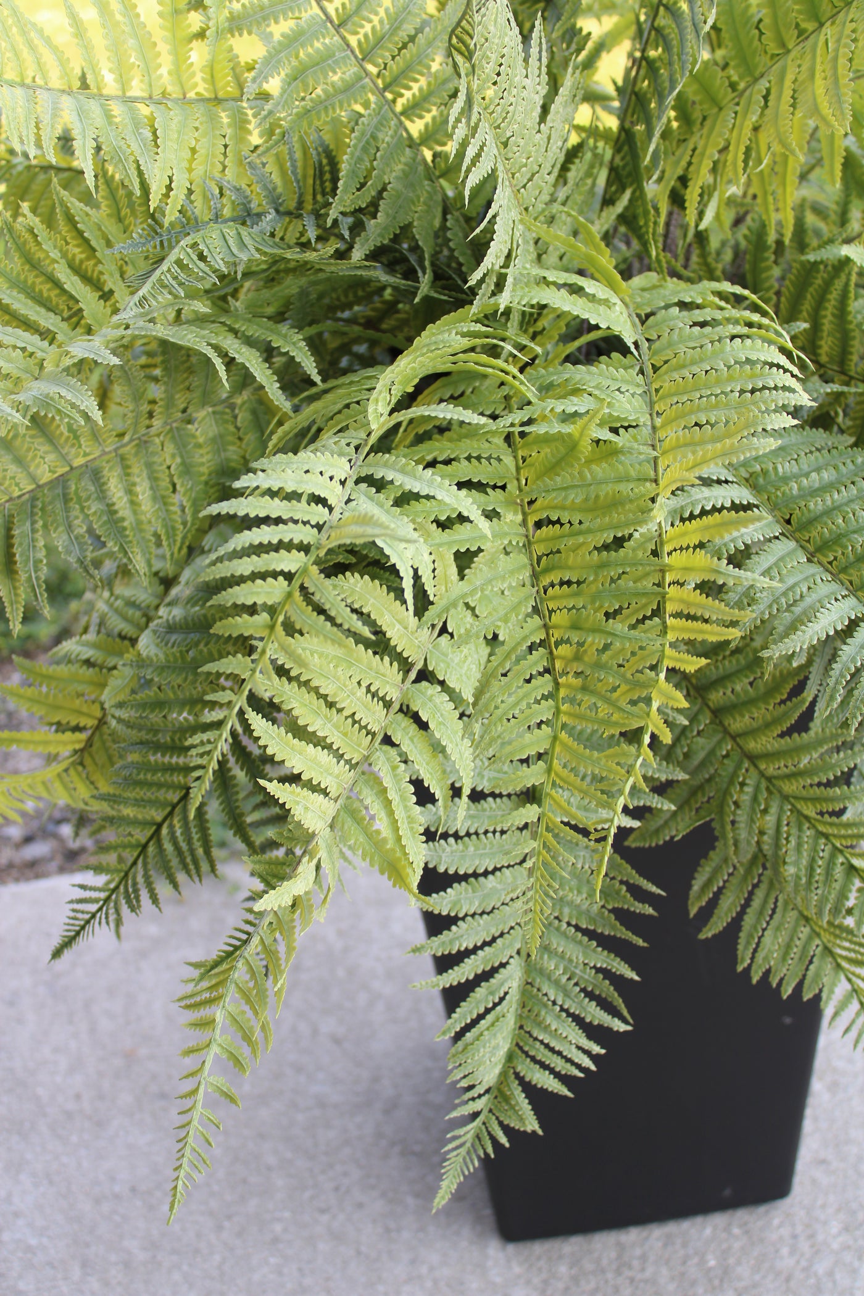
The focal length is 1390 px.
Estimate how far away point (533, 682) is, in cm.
69.8
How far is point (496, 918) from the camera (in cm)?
81.3
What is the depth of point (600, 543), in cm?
70.7
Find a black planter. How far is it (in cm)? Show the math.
Position in the image: (666, 1087)
Endpoints: (581, 1232), (736, 924)
Span in pixels = sqrt((736 - 581)^2 + (1232 - 924)^2) = 345 px
True span ≈ 25.0 cm
Distance from the camera = focal length * true span / span in pixels = 1390 * 25.0 / 345 = 100.7 cm
